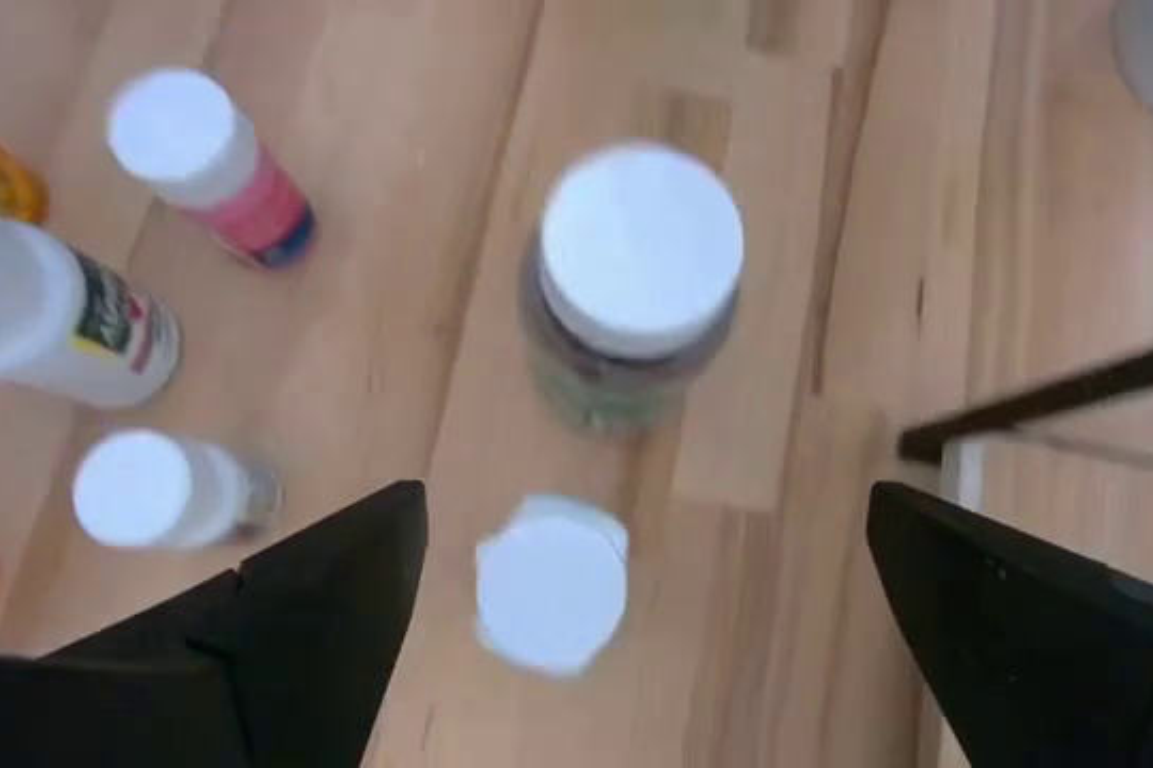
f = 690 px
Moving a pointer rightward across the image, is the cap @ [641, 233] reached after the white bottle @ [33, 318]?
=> yes
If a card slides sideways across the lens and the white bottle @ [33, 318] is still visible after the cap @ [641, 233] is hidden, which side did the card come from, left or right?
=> right
